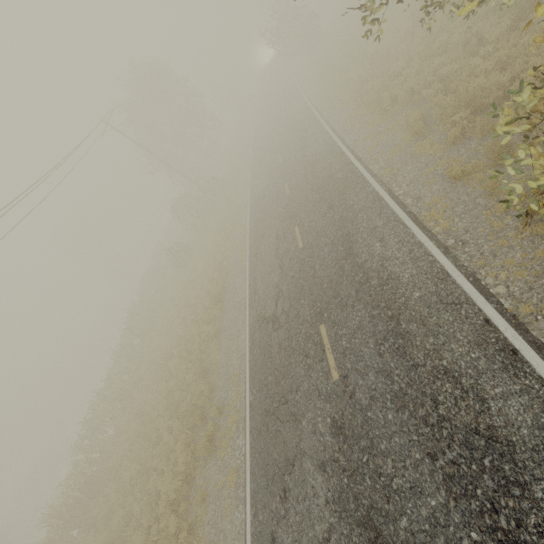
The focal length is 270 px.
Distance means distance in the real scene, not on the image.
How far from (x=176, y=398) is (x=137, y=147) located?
3378 cm

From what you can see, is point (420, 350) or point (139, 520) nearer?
point (420, 350)

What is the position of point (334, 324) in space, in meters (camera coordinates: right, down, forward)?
(1.81, 1.52, 7.89)

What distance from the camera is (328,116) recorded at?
57.1ft

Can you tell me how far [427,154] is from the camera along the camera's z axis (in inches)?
354

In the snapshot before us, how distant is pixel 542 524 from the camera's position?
357 cm

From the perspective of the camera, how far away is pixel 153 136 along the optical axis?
33750 millimetres

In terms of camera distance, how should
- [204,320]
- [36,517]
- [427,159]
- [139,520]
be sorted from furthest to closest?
[36,517], [204,320], [139,520], [427,159]

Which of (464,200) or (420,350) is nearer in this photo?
(420,350)

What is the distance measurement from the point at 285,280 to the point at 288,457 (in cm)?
604

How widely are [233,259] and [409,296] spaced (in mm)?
12151

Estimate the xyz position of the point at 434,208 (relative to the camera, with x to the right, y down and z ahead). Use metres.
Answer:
(4.57, -1.78, 7.64)

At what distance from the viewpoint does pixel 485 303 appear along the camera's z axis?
5.41 m

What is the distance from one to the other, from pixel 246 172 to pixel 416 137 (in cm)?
1821

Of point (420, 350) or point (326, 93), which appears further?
point (326, 93)

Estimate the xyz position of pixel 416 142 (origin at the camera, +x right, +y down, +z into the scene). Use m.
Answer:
(5.18, -4.63, 9.72)

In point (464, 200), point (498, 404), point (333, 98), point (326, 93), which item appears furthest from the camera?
point (326, 93)

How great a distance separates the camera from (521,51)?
8.16m
